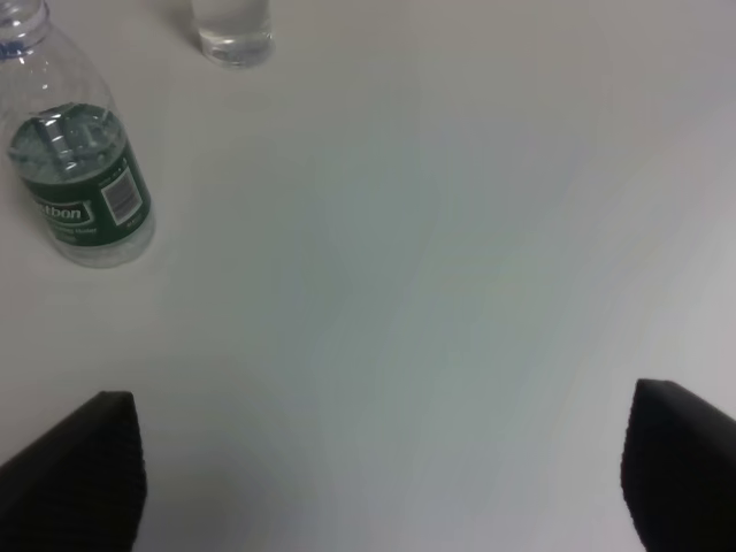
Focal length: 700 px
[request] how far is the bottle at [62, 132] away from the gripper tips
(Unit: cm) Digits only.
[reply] 27.2
